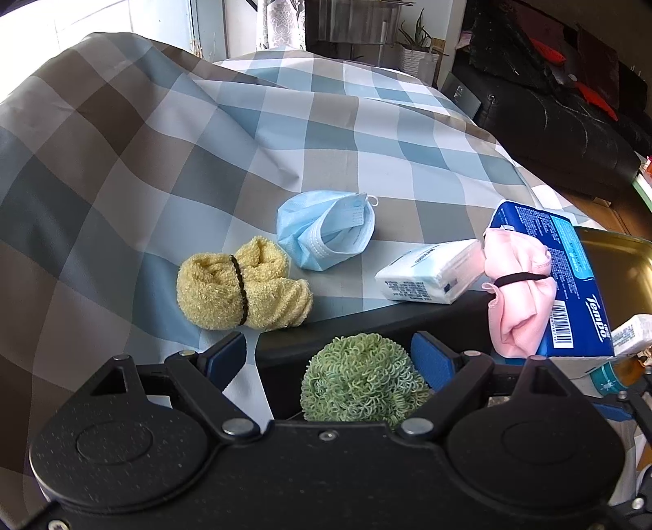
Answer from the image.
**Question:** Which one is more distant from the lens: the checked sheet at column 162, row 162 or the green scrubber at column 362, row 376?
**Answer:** the checked sheet

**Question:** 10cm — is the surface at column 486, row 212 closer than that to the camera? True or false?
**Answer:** false

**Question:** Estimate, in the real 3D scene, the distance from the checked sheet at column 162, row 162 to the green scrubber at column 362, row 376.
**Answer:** approx. 25.4cm

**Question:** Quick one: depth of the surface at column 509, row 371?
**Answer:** approx. 7.9cm

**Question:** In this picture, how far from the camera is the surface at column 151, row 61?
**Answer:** approx. 25.3cm

